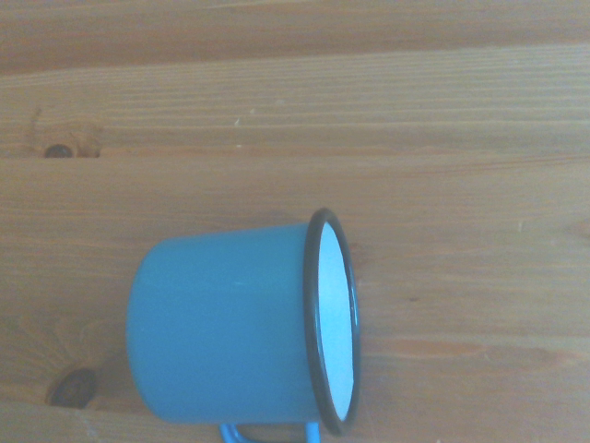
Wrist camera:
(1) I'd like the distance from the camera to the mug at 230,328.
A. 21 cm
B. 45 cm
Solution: A. 21 cm
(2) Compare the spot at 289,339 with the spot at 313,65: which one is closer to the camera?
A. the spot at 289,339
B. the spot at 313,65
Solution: A. the spot at 289,339
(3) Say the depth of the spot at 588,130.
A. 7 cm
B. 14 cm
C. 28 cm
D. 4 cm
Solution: C. 28 cm
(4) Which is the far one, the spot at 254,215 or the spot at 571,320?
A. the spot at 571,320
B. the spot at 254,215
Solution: B. the spot at 254,215
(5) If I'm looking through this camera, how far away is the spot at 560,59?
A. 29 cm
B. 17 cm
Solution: A. 29 cm
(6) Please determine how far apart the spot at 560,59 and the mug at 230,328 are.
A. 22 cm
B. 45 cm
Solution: A. 22 cm
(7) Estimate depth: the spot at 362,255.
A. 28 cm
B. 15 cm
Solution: A. 28 cm
